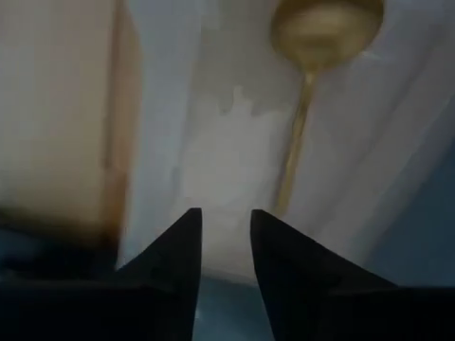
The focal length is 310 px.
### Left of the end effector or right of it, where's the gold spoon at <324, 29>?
Right

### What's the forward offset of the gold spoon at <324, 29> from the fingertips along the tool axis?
4.1 centimeters

